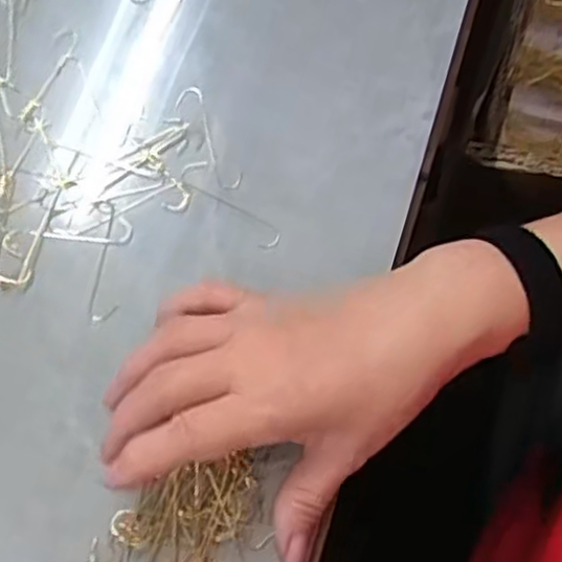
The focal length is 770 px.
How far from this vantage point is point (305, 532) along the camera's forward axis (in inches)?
12.80

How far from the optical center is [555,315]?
335mm

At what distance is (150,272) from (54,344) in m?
0.056

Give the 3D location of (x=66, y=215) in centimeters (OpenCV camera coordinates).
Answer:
(-10.8, -3.4, 39.4)

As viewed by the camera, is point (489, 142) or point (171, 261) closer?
point (171, 261)

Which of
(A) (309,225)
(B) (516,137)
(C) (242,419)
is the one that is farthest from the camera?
(B) (516,137)

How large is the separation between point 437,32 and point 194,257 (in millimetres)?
183

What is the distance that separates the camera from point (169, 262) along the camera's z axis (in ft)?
1.258

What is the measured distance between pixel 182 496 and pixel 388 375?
0.360ft

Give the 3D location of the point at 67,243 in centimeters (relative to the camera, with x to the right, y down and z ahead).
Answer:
(-10.6, -1.9, 38.9)

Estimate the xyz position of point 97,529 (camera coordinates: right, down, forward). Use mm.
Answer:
(-81, 109, 347)

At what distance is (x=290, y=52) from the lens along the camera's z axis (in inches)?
16.51

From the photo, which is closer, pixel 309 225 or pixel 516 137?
pixel 309 225

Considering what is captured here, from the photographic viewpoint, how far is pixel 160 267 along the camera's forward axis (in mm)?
383

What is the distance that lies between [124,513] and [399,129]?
9.10 inches

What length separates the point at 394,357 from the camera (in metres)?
0.312

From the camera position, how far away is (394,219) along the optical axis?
381 mm

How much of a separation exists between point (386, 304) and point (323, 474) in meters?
0.077

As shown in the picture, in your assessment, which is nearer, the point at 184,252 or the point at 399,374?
the point at 399,374

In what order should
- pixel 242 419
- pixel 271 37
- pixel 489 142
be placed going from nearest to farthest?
pixel 242 419, pixel 271 37, pixel 489 142

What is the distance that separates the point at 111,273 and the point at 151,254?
21mm

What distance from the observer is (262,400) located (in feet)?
1.002

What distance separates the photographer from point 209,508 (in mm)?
344
